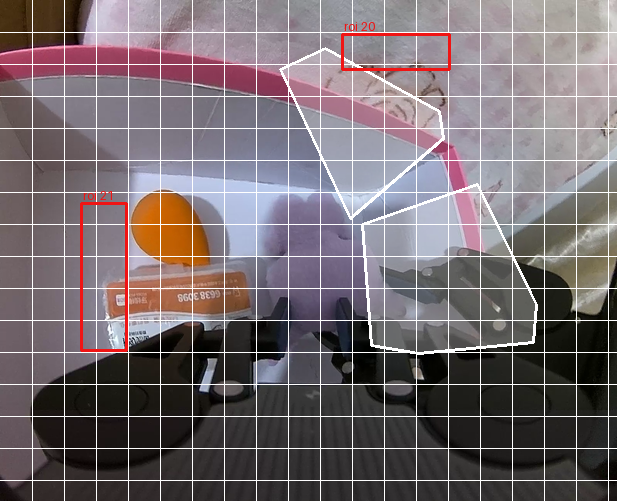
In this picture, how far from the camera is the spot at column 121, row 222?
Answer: 151 mm
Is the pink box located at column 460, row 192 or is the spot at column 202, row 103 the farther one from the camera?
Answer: the pink box located at column 460, row 192
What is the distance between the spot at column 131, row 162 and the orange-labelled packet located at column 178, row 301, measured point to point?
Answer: 91 mm
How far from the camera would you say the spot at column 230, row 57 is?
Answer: 112 mm
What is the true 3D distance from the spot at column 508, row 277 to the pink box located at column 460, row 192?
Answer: 68 mm
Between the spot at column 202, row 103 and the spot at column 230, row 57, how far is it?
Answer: 27 mm
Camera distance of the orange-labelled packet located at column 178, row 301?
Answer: 130 mm
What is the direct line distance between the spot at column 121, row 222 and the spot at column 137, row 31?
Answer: 113 mm
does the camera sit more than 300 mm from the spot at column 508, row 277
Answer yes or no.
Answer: no
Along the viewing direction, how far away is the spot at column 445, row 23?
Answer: 110 mm
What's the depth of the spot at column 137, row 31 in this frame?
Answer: 83 mm
